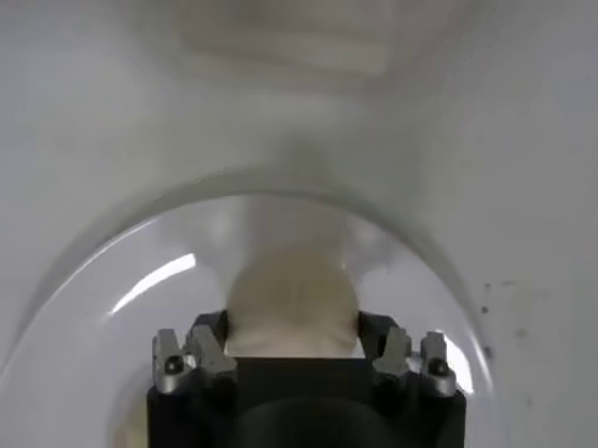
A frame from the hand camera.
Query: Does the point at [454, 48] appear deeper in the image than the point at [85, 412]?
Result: Yes.
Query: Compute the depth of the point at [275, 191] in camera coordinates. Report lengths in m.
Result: 0.288 m.
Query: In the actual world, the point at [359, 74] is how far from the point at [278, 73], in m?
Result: 0.062 m.
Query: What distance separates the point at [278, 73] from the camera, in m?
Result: 0.295 m.
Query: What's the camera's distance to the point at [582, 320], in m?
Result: 0.325 m.
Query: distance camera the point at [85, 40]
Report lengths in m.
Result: 0.274 m.
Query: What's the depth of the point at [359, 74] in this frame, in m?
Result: 0.306 m.
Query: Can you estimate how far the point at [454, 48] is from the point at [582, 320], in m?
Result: 0.237 m.
